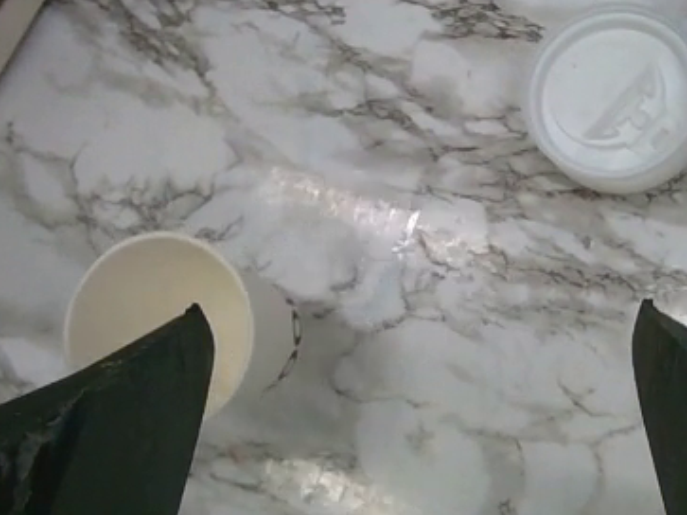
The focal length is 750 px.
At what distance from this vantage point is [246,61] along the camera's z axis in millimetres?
463

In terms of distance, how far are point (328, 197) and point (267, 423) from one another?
0.436ft

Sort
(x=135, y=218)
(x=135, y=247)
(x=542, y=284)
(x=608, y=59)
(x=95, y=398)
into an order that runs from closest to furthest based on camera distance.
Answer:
(x=95, y=398) < (x=135, y=247) < (x=608, y=59) < (x=542, y=284) < (x=135, y=218)

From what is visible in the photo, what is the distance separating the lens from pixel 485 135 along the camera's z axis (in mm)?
419

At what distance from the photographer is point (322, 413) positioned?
0.43 m

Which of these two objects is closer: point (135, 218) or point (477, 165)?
point (477, 165)

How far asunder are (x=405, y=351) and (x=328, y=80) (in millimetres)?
167

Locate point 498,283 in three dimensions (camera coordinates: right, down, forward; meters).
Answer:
(0.087, 0.014, 0.407)

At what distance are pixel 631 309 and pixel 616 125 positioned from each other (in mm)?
99

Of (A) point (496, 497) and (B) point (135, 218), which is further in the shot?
(B) point (135, 218)

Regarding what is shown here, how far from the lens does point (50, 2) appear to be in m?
0.51

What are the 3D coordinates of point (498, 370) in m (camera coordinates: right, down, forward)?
(0.085, 0.062, 0.402)

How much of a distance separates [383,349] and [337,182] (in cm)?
10.0

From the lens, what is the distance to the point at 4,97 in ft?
1.66

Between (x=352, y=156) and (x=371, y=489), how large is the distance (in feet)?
0.62

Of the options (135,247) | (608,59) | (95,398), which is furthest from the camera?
(608,59)

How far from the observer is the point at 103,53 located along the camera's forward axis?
490mm

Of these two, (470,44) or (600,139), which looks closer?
(600,139)

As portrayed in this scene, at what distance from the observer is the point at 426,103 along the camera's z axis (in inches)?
16.93

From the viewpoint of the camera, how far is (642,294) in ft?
1.26

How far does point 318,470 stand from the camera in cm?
42.3

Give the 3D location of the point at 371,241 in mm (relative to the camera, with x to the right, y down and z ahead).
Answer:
(17, -9, 429)

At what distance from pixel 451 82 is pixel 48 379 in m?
0.30
